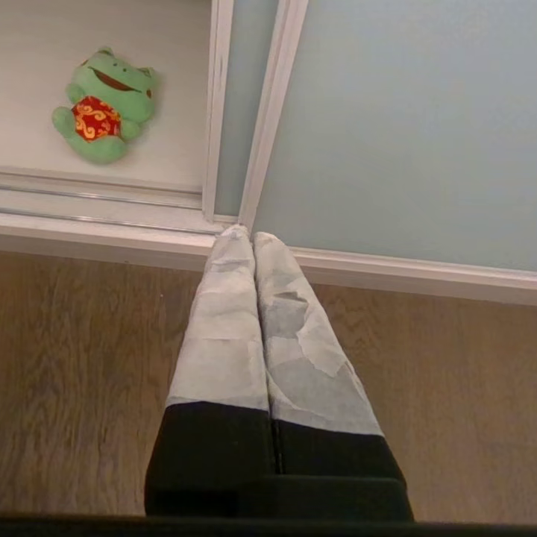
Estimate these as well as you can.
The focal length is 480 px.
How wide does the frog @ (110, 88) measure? approximately 128 millimeters
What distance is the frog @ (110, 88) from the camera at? approximately 704 millimeters
